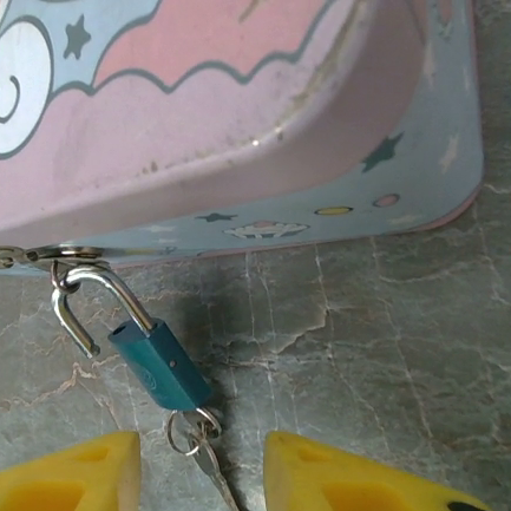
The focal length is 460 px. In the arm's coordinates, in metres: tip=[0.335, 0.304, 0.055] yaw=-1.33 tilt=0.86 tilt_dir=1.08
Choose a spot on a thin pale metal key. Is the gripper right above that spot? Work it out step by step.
Thin pale metal key: pixel (220, 479)
Spot straight below the gripper: (293, 422)
Gap right in the picture ≈ -0.023 m
Gap up in the picture ≈ -0.020 m
Picture right, in the arm's axes = (cos(yaw), sin(yaw)) = (cos(-1.33), sin(-1.33)) = (0.238, -0.971)
Picture up, in the arm's axes = (-sin(yaw), cos(yaw)) = (0.971, 0.238)
Move = gap right * picture right + gap up * picture up = -0.023 * (0.238, -0.971) + (-0.020) * (0.971, 0.238) = (-0.025, 0.018) m
New position = tip + move = (0.335, 0.304) + (-0.025, 0.018) = (0.310, 0.322) m
Distance to move = sqrt((-0.025)^2 + 0.018^2) = 0.031 m
Lined up (within 0.02 m)? 0.031 >= 0.02, so no
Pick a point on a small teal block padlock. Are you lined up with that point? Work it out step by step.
Small teal block padlock: pixel (162, 365)
Spot straight below the gripper: (293, 422)
Gap right in the picture ≈ -0.022 m
Gap up in the picture ≈ 0.015 m
Picture right, in the arm's axes = (cos(yaw), sin(yaw)) = (cos(-1.33), sin(-1.33)) = (0.238, -0.971)
Picture up, in the arm's axes = (-sin(yaw), cos(yaw)) = (0.971, 0.238)
Move = gap right * picture right + gap up * picture up = -0.022 * (0.238, -0.971) + 0.015 * (0.971, 0.238) = (0.009, 0.025) m
New position = tip + move = (0.335, 0.304) + (0.009, 0.025) = (0.344, 0.329) m
Distance to move = sqrt(0.009^2 + 0.025^2) = 0.027 m
Lined up (within 0.02 m)? 0.027 >= 0.02, so no
